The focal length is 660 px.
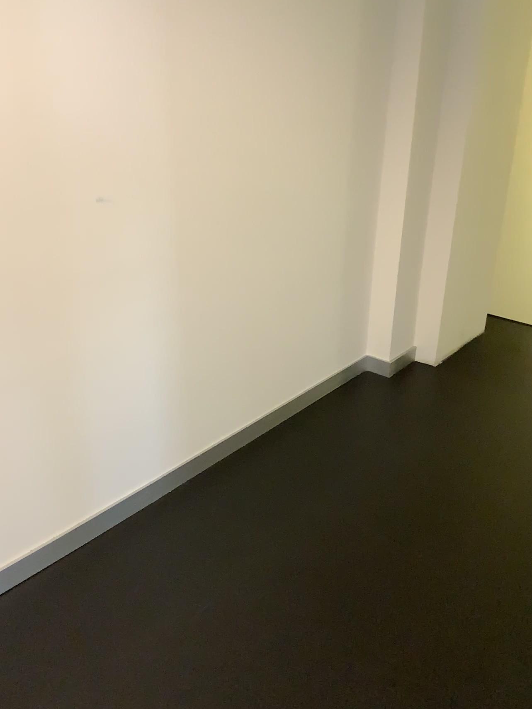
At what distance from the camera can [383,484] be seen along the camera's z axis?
8.00 feet

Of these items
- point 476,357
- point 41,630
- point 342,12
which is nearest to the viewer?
point 41,630

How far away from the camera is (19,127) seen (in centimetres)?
159

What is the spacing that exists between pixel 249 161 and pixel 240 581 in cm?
136

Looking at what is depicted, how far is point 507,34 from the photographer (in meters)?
2.93

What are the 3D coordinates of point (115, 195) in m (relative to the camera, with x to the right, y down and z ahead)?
(-0.42, -0.45, 1.86)

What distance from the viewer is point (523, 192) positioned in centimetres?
398

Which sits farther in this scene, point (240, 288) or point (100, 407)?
point (240, 288)

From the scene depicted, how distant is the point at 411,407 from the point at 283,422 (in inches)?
23.4

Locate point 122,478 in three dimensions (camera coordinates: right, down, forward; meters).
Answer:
(-0.48, 0.41, 2.20)

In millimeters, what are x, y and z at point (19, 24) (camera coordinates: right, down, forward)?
(-567, -760, 1517)

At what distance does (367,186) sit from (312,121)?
51cm

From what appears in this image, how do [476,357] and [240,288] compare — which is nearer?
[240,288]

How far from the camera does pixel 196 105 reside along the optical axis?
2.00 metres

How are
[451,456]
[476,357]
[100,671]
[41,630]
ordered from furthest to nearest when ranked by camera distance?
1. [476,357]
2. [451,456]
3. [41,630]
4. [100,671]

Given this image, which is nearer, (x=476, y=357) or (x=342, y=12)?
(x=342, y=12)

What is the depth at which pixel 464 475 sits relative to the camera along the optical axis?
2.50 metres

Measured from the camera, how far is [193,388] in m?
2.36

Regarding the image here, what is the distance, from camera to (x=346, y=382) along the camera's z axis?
10.4ft

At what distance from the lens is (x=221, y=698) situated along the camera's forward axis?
1625 millimetres

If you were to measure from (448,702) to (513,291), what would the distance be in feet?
10.7

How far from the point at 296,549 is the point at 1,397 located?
102cm

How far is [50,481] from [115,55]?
47.7 inches
